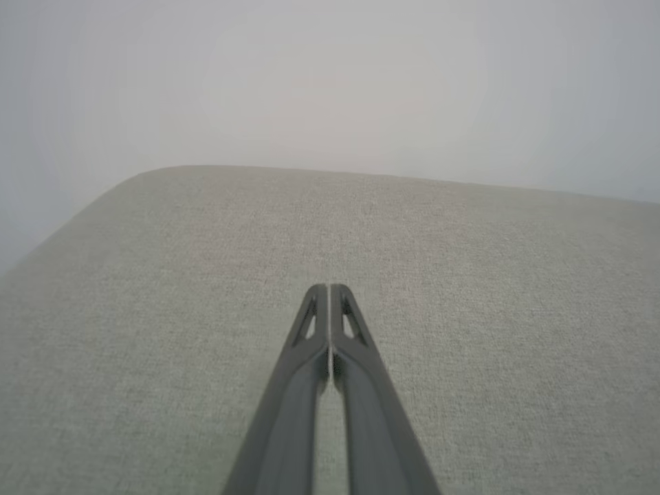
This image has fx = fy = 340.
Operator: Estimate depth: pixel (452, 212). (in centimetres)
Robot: That's 35 cm.
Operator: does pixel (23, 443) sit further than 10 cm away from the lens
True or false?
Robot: True
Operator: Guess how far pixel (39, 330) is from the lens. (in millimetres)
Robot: Around 227 mm.
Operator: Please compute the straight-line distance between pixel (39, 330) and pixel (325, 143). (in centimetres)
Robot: I'd say 49 cm.
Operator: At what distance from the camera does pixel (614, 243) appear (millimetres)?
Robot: Approximately 315 mm.
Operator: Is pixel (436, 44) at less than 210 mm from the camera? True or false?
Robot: False
